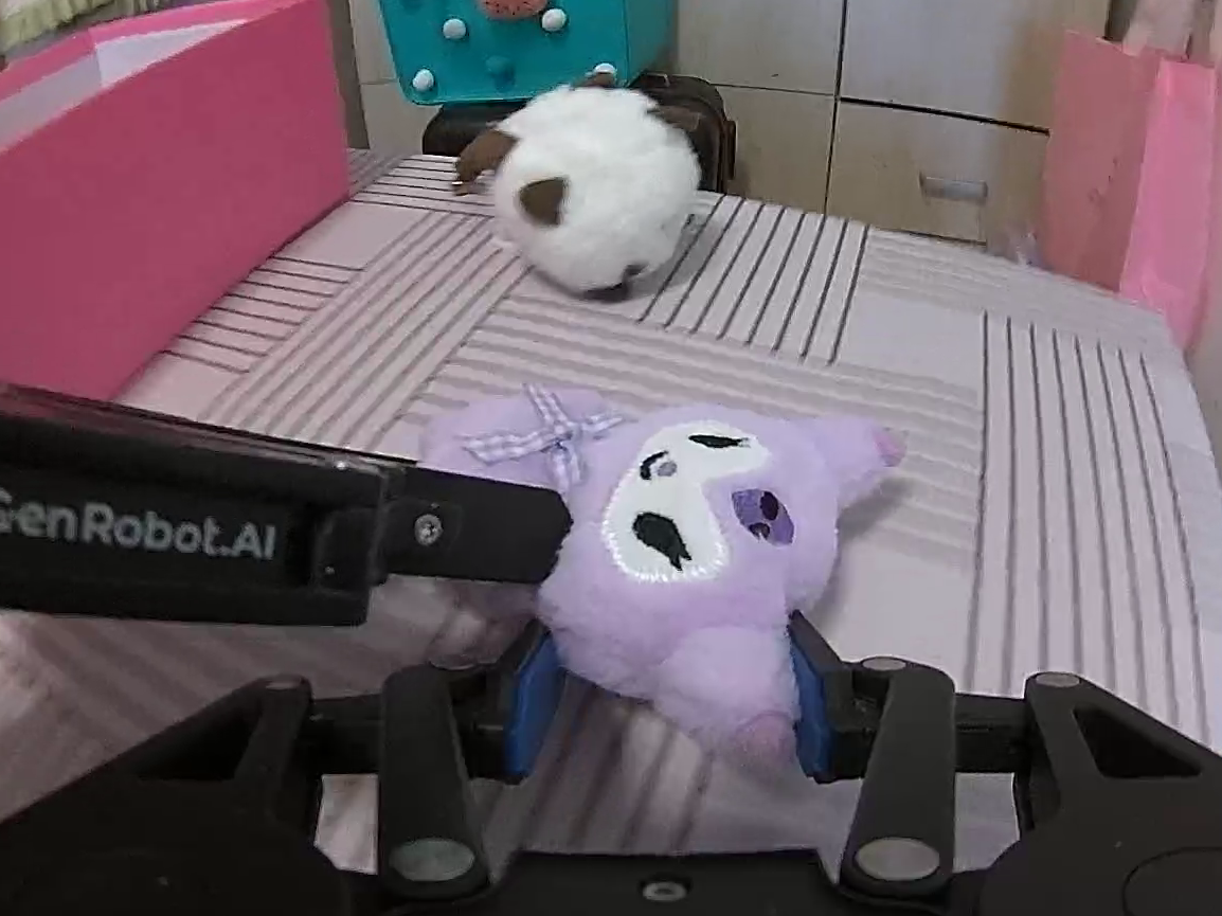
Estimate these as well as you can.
What's the depth to the pink paper bag at column 1134, row 166 in m?
Answer: 0.535
The fluffy white plush and the teal bag at column 524, row 7: which of them is farther from the lens?
Answer: teal bag
Figure out whether the pink box or the purple plush toy is nearer the camera.
Answer: purple plush toy
